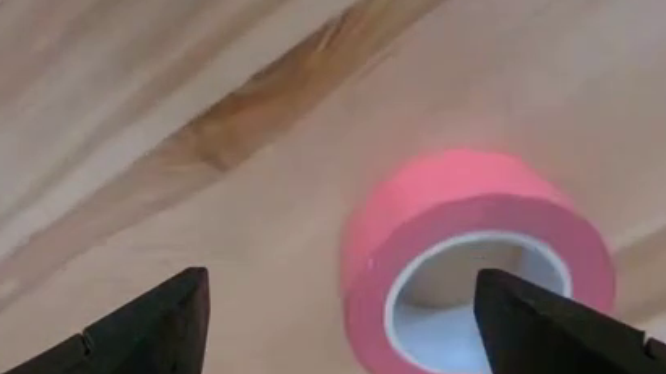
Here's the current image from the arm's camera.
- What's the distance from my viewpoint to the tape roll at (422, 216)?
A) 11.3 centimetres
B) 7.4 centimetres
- A) 11.3 centimetres
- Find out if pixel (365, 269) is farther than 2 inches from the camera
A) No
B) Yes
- B) Yes
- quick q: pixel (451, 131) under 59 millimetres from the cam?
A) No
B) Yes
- A) No
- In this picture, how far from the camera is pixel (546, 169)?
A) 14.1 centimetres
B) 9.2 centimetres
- A) 14.1 centimetres
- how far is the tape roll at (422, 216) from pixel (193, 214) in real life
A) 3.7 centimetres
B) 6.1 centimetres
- B) 6.1 centimetres
